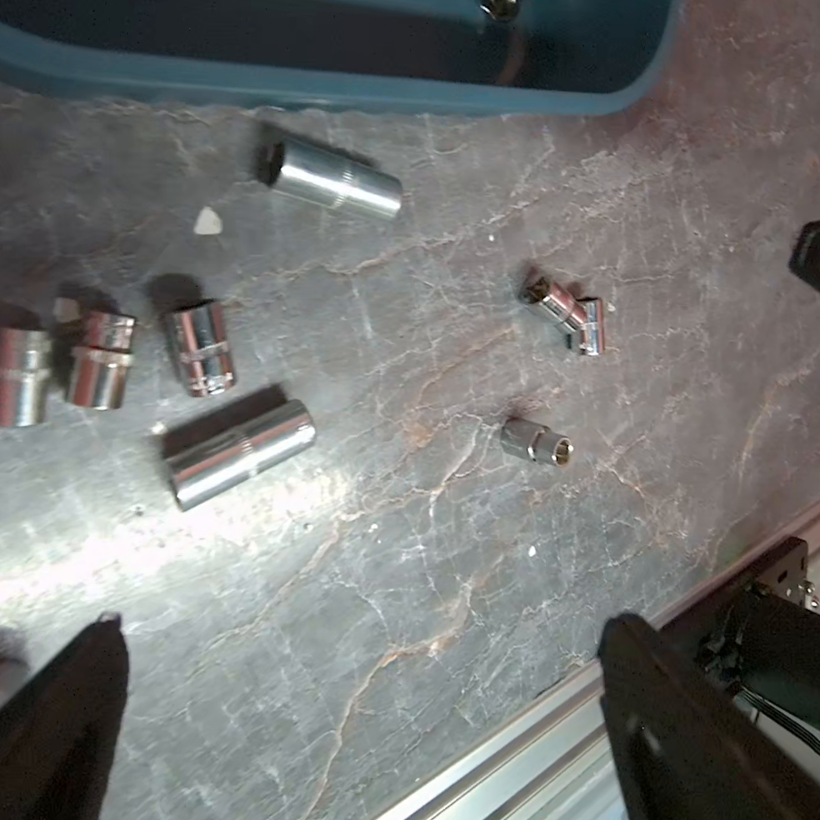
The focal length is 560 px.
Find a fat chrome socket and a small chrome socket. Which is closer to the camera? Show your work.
Fat chrome socket: pixel (105, 357), depth ~ 15.4 cm
Small chrome socket: pixel (532, 440), depth ~ 25.1 cm
Comparison: 15.4 < 25.1
Closer: fat chrome socket
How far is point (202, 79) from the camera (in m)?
0.111
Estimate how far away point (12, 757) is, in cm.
6.7
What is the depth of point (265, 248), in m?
0.192
